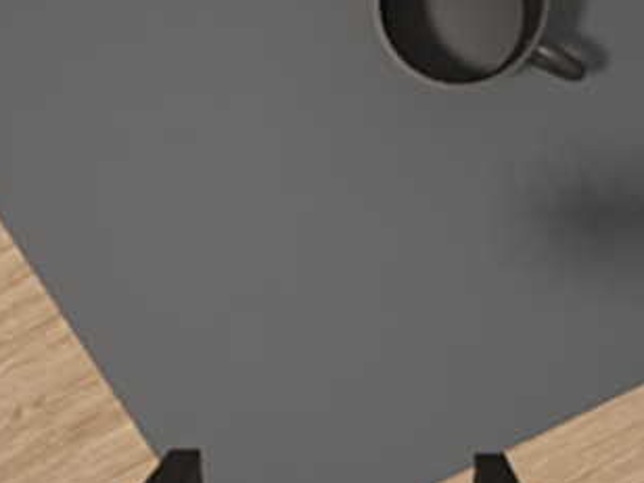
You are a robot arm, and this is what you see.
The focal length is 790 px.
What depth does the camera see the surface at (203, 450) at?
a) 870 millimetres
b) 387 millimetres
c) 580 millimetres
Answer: c) 580 millimetres
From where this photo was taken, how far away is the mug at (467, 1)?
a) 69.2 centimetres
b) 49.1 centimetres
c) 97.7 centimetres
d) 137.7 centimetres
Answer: b) 49.1 centimetres
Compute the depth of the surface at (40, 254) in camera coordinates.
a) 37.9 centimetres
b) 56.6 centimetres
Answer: b) 56.6 centimetres
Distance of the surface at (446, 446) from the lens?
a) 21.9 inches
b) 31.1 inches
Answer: a) 21.9 inches
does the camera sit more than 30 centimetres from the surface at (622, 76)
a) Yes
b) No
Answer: a) Yes
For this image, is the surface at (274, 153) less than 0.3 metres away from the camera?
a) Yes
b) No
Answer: b) No
